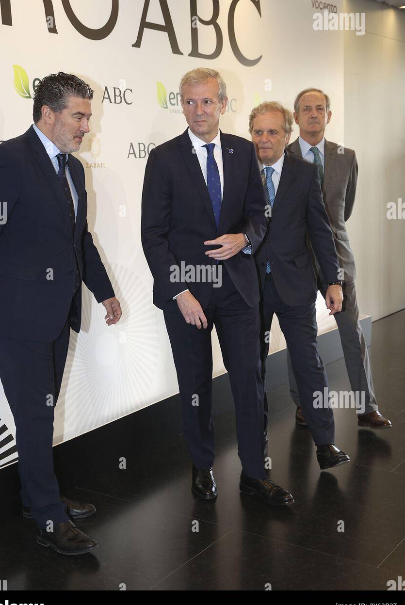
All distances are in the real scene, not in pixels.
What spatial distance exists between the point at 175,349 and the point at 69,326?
1.61 feet

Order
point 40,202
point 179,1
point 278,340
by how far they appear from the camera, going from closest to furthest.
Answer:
point 40,202, point 179,1, point 278,340

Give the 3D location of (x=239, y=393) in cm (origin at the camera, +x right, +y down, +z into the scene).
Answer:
(17, 41, 309)

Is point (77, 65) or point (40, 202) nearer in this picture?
point (40, 202)

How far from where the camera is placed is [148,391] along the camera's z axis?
391cm

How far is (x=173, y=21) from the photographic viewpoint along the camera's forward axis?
12.7 feet

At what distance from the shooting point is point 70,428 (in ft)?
11.2

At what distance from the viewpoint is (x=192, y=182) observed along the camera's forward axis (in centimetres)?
295

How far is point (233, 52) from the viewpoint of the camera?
4.39 meters

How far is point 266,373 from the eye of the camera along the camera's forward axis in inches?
188

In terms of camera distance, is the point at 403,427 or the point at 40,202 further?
the point at 403,427

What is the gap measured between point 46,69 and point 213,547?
220cm

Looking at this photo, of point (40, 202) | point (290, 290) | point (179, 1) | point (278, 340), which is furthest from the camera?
point (278, 340)

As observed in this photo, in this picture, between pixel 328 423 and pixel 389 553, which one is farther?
pixel 328 423

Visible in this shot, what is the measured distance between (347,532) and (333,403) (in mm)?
1697

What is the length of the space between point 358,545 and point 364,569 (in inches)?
7.1

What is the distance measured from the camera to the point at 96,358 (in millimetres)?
3550

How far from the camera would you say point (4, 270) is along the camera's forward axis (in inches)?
104

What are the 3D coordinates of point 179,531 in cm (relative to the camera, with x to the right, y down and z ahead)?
(-10, 96, 289)

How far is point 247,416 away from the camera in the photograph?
10.1 ft

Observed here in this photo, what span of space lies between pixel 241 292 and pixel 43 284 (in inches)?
33.2

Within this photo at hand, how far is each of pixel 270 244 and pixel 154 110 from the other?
1.09m

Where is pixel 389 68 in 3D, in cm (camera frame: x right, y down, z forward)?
(192, -240, 707)
